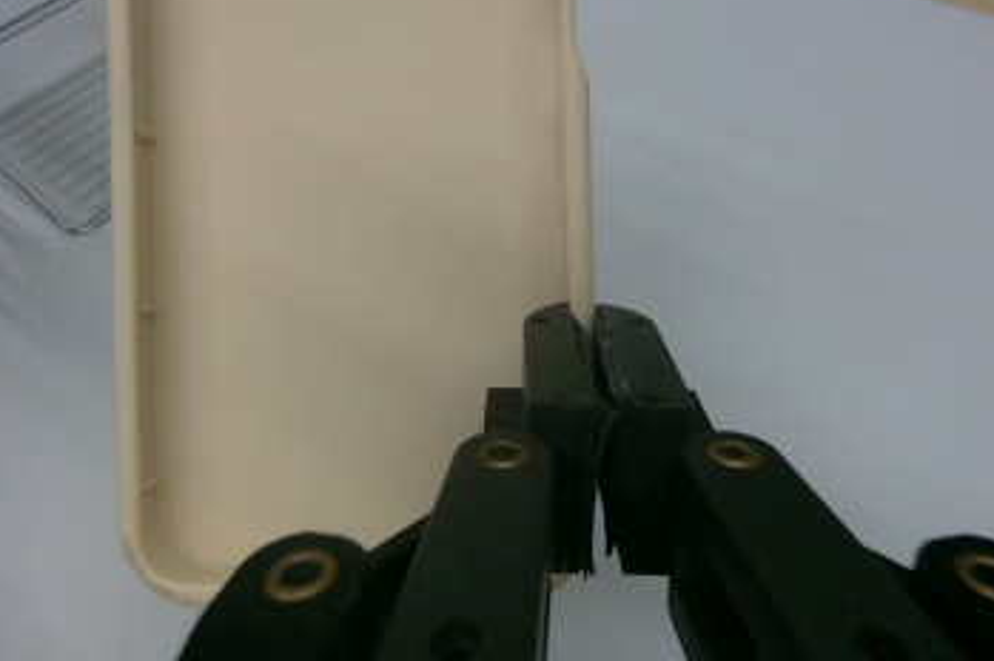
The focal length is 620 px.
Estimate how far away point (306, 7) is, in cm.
9.5
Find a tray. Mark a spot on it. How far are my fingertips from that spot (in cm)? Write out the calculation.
Where the fingertips would meet: at (580, 354), depth: about 11.2 cm
Tray: at (348, 112), depth: about 9.5 cm
Forward = object depth - fingertip depth = 9.5 - 11.2 = -1.7 cm
Right of the fingertips: about -3.7 cm
Down from the fingertips: about -3.8 cm
Distance = sqrt(forward^2 + right^2 + down^2) = sqrt((-1.7)^2 + (-3.7)^2 + (-3.8)^2) = 5.6 cm
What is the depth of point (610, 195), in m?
0.24
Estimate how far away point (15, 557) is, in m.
0.17
